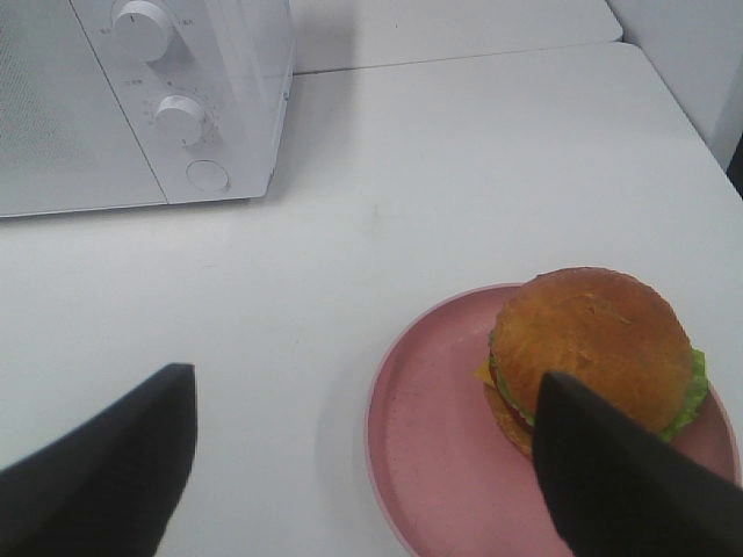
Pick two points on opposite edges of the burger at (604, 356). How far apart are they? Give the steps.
True span ≈ 11.6 cm
Edges: (478, 370), (691, 347)
Apparent span = sqrt((691 - 478)^2 + (370 - 347)^2) = 214 px
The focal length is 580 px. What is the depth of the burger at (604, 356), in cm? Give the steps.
Depth = focal length * true span / apparent span = 580 * 11.6 / 214 = 31.4 cm
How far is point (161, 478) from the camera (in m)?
0.097
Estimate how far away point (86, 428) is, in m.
0.083
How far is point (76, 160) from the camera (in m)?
0.506
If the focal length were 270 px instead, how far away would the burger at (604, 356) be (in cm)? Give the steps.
Depth = focal length * true span / apparent span = 270 * 11.6 / 214 = 14.6 cm
